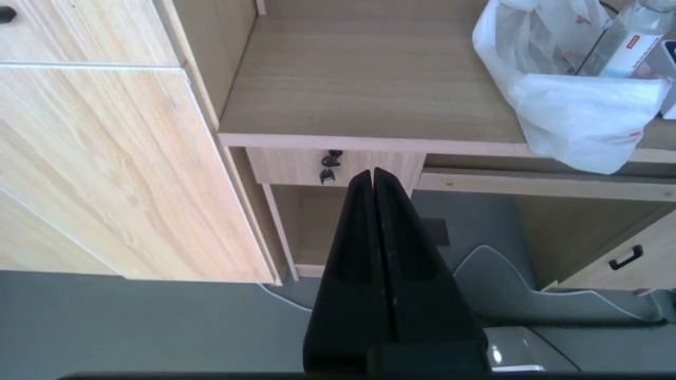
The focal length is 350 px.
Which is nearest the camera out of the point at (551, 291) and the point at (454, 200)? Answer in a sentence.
Out of the point at (551, 291) and the point at (454, 200), closest to the camera is the point at (551, 291).
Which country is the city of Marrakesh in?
Marrakesh is in Morocco.
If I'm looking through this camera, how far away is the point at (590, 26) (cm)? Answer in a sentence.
The distance between the lens and the point at (590, 26) is 52.7 centimeters.
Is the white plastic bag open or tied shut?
Open
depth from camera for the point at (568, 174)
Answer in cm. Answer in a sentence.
Looking through the camera, the point at (568, 174) is about 56.2 centimeters away.
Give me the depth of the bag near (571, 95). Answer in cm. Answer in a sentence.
The bag near (571, 95) has a depth from the camera of 41.6 centimeters.
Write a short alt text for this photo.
A black gripper points toward a light wooden desk with a white plastic bag on top and a grey floor below.
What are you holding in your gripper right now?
Nothing
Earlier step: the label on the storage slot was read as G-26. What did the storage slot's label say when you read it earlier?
The storage slot's label said G-26.
